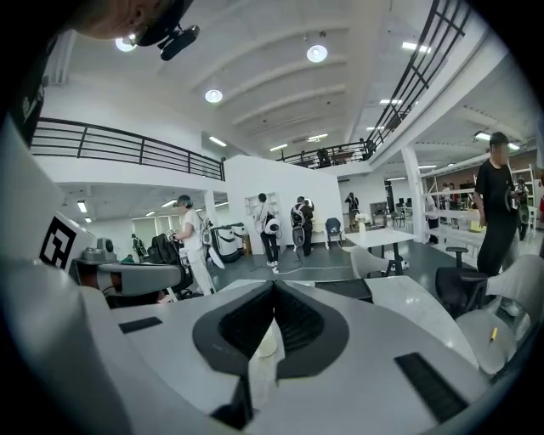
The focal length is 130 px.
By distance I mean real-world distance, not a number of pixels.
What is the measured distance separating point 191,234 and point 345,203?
241.87 inches

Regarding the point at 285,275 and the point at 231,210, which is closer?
the point at 285,275

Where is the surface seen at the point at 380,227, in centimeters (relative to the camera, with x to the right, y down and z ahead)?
(503.8, 45.2, 508.0)

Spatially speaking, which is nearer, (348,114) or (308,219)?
(308,219)

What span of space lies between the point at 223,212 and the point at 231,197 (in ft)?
6.195

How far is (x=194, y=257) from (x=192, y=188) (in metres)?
2.755

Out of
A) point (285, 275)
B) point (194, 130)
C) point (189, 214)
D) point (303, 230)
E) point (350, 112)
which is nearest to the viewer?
point (189, 214)

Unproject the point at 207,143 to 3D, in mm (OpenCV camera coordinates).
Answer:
(-3376, -3808, 5595)

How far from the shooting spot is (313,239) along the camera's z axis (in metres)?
4.040

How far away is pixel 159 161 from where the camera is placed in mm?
2759

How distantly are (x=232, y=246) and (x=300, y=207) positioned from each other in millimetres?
2301

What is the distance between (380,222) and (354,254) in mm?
6269

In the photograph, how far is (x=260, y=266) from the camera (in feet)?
10.176

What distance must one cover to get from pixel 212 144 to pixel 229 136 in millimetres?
1047

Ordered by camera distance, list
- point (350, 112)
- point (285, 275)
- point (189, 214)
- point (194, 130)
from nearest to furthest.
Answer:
point (189, 214) < point (285, 275) < point (194, 130) < point (350, 112)

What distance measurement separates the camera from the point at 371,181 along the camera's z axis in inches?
205.44

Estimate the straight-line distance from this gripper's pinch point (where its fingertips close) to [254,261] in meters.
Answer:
3.628

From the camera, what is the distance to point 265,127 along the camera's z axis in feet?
21.034

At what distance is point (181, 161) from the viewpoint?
3391 millimetres

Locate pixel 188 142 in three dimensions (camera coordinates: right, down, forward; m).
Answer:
(-3.048, -2.685, 3.686)

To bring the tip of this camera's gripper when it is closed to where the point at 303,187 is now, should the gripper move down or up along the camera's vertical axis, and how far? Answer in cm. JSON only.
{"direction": "up", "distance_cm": 100.0}

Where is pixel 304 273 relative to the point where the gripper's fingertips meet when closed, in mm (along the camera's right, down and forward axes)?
(615, 1067, 2294)

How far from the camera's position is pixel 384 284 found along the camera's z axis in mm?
521

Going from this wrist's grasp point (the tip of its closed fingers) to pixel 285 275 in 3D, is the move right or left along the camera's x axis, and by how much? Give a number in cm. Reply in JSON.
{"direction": "right", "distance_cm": 23.1}

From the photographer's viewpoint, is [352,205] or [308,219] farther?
[352,205]

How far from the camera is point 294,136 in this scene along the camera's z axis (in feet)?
24.039

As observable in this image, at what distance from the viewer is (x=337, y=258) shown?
2.759m
